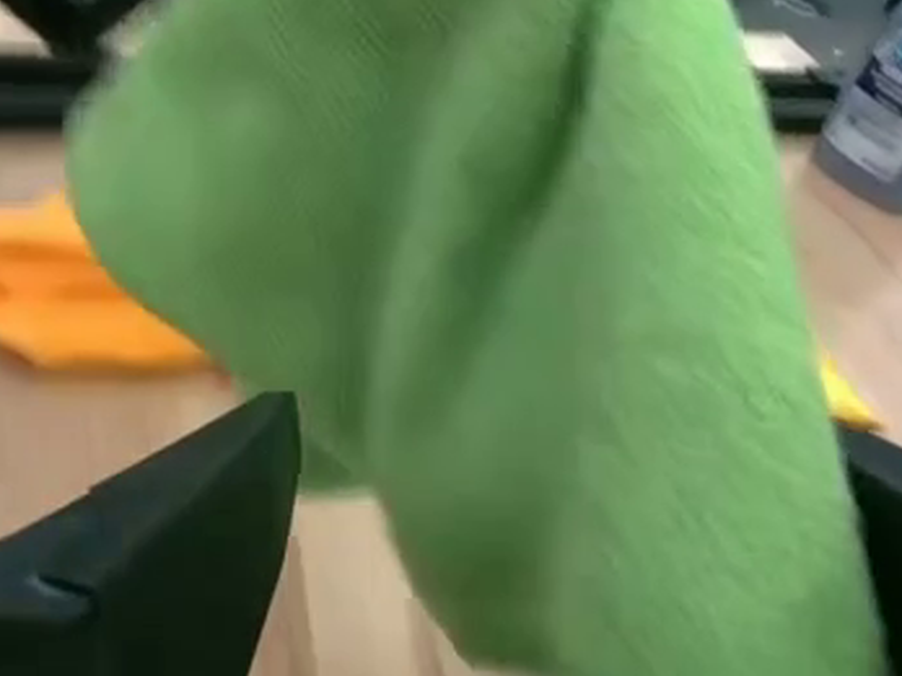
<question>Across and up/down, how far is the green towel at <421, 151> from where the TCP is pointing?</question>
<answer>Left 0.016m; up 0.034m</answer>
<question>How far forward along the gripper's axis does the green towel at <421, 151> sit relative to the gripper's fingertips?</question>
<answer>Approximately 0.006m</answer>
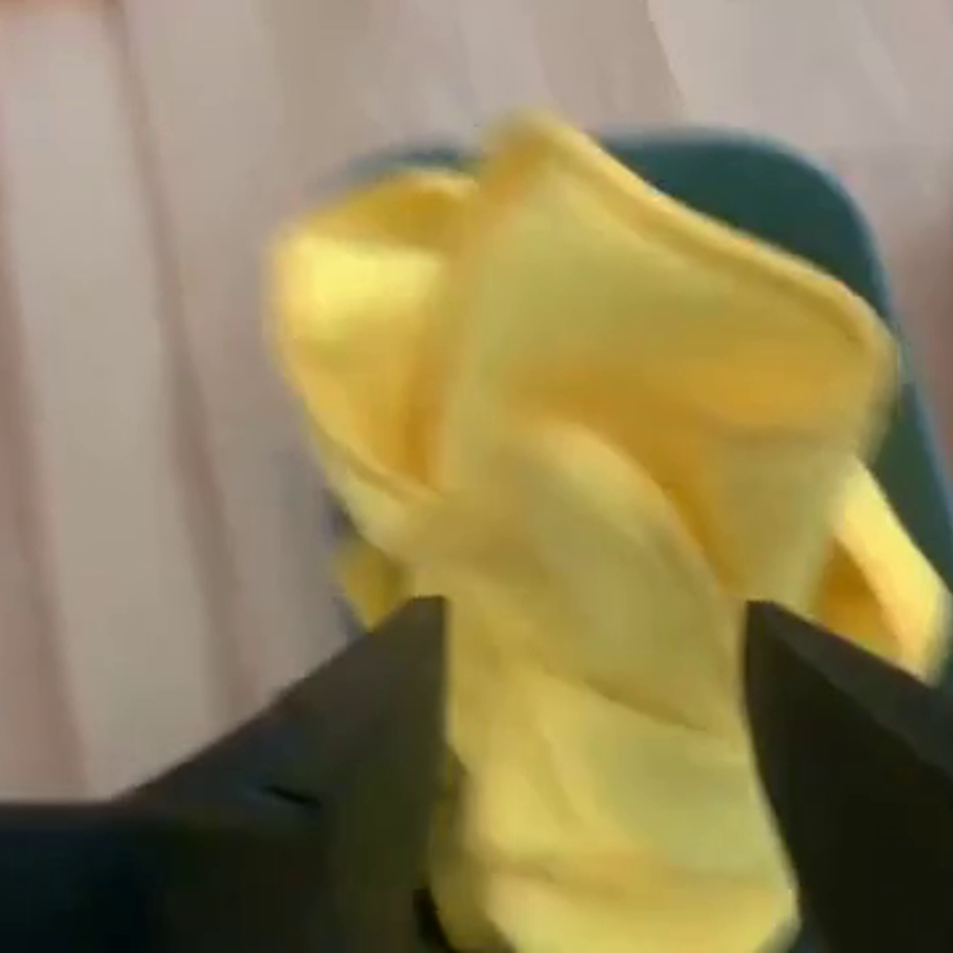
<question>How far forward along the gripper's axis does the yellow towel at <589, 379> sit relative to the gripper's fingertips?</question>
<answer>Approximately 0.062m</answer>
